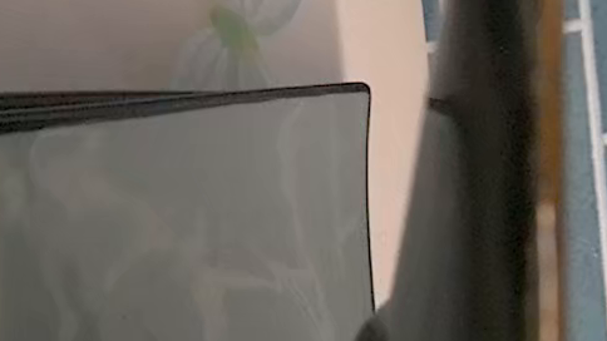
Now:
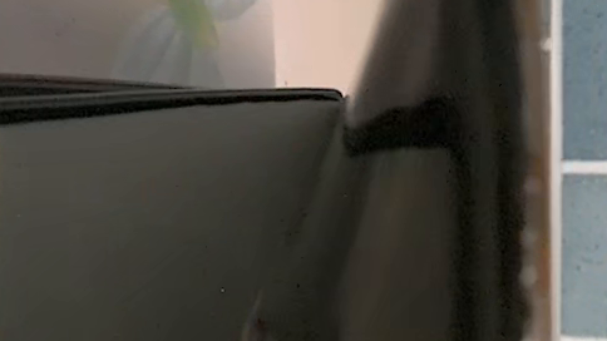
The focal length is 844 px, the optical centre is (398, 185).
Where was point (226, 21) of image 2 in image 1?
[266, 36]
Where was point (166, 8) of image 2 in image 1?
[211, 30]
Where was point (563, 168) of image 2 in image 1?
[604, 140]
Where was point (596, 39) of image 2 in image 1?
out of view
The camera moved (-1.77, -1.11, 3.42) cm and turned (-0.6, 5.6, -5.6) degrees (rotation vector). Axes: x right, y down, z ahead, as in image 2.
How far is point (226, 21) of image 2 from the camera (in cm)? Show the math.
Match in image 1: (266, 36)
Lens distortion: small, but non-square pixels can throw off triangulation
Depth by eye: about 25.7 cm
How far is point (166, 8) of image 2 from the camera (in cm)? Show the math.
Match in image 1: (211, 30)
Lens distortion: small, but non-square pixels can throw off triangulation
Depth by eye: about 22.2 cm
